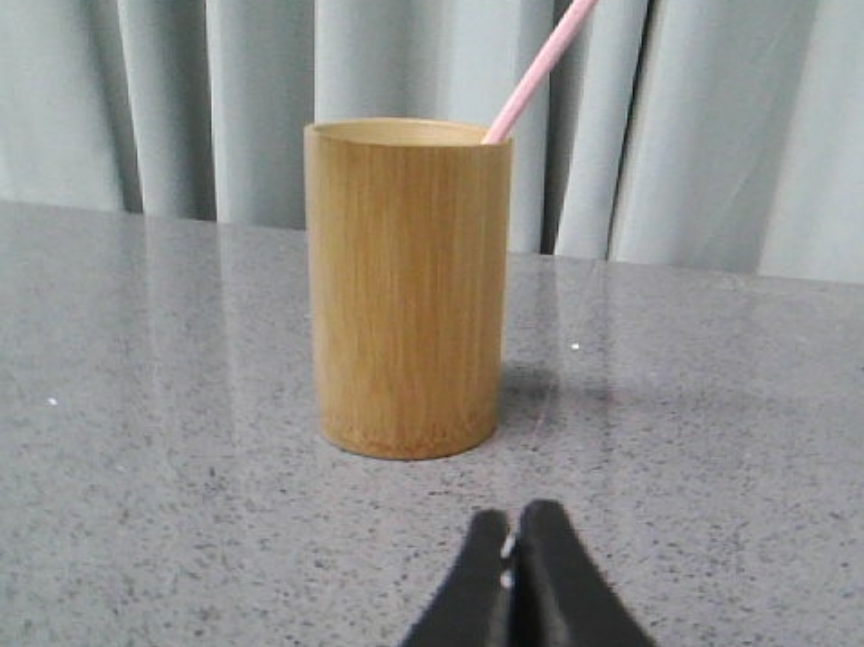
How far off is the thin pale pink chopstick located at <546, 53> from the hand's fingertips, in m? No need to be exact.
Roughly 0.26 m.
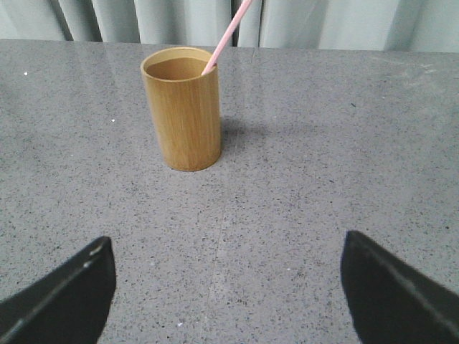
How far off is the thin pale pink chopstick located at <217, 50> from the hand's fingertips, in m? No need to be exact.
Roughly 0.29 m.
